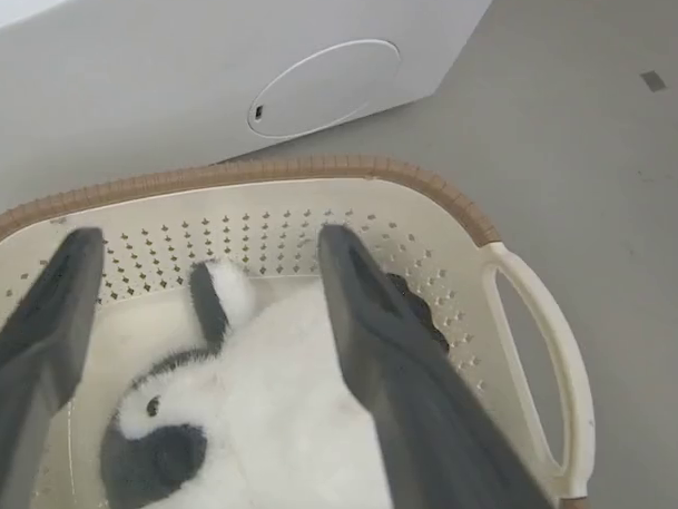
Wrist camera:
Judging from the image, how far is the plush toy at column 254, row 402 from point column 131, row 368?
0.147 m
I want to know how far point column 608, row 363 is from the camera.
0.454 m
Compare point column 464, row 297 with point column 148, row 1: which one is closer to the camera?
Point column 148, row 1
